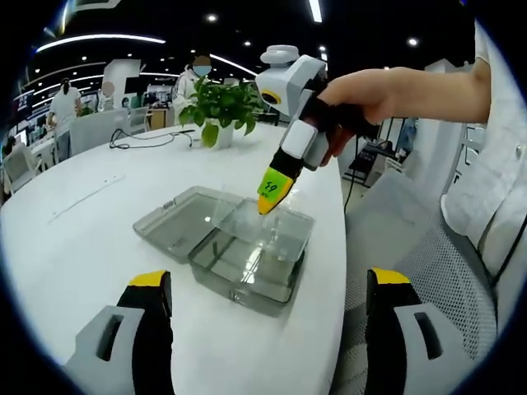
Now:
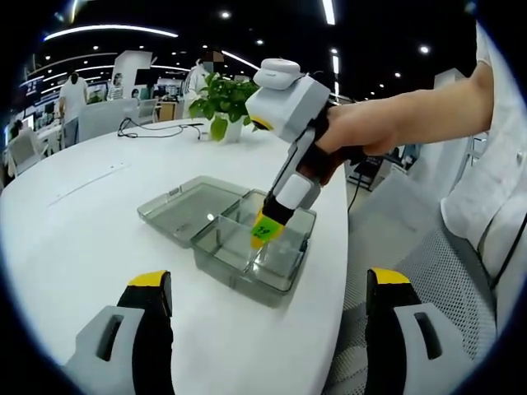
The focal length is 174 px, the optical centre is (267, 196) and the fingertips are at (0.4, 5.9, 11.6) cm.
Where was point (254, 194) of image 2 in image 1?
[248, 202]
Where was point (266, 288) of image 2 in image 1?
[266, 300]
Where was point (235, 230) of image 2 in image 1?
[232, 241]
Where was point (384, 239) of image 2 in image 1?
[381, 239]
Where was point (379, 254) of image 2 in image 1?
[377, 255]
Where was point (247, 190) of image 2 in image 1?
[241, 199]
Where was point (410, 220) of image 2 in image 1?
[408, 217]
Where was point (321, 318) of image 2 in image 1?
[323, 324]
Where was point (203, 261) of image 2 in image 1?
[201, 275]
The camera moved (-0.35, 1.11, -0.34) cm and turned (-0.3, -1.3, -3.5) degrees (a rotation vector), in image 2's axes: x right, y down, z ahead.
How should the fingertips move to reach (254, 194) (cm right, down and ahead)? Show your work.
Same point in image 1: (248, 202)
Lens distortion: small
Corrected for the turn = (248, 202) rotated by (0.3, 1.3, 3.5) degrees = (252, 200)
Disparity in y = 200 - 194 = 6 px, too small to triangulate
Estimated depth: about 29.7 cm
Right of the camera = (x - centre x) * depth / focal length = (254 - 267) * 29.7 / 174 = -2.2 cm
Down from the camera = (y - centre y) * depth / focal length = (194 - 196) * 29.7 / 174 = -0.3 cm
From the fingertips = (right, down, depth) - fingertips = (-2.2, -0.3, 29.7) - (0.4, 5.9, 11.6) = (-2.6, -6.2, 18.1) cm
Is that point where the fingertips would close? no
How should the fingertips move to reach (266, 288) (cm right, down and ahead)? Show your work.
Same point in image 1: (266, 300)
Lens distortion: too large to triangulate
Estimated depth: about 14.6 cm
Right of the camera: about -0.1 cm
Down from the camera: about 8.6 cm
From the fingertips = (right, down, depth) - fingertips = (-0.1, 8.6, 14.6) - (0.4, 5.9, 11.6) = (-0.5, 2.7, 3.0) cm
Is that point where the fingertips would close? no
